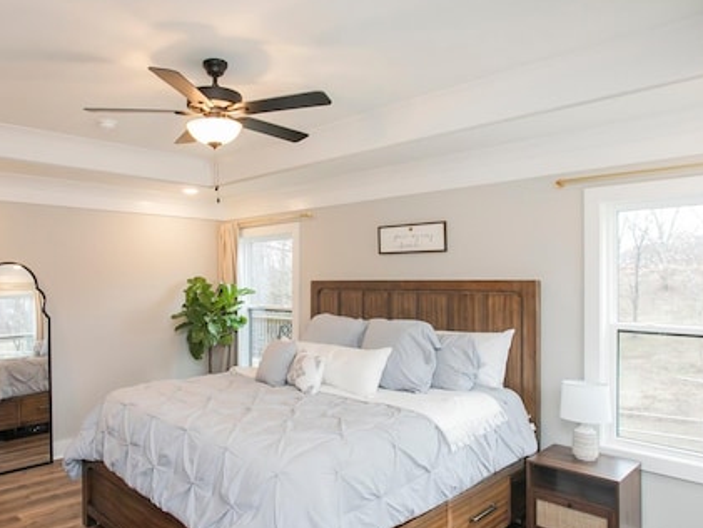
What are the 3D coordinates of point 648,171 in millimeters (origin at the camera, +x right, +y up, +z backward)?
(1694, 530, -3344)

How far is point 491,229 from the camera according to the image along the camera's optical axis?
3.98m

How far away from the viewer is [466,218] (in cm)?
410

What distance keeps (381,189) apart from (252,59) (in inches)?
80.1

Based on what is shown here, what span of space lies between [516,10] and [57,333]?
14.3 feet

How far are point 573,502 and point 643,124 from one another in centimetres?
216

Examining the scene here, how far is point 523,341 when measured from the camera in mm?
3759

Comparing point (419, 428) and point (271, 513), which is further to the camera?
point (419, 428)

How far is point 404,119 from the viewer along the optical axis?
356cm

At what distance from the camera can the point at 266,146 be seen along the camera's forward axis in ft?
14.5

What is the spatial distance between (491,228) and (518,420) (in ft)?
4.37

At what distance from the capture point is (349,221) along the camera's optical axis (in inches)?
191

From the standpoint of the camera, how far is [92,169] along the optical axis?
164 inches

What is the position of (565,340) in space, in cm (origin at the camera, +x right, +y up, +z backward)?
(136, -49, -365)

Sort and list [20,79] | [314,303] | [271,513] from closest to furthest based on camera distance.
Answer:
[271,513]
[20,79]
[314,303]

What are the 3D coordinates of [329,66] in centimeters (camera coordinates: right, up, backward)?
(-12, 104, -288)

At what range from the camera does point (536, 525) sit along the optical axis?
3199mm

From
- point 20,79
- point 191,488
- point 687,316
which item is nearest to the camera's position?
point 191,488

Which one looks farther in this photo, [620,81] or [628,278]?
[628,278]

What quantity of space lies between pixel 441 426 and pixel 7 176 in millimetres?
3982

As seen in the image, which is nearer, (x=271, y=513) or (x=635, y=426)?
(x=271, y=513)

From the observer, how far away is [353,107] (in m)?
3.56

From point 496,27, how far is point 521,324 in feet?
6.49
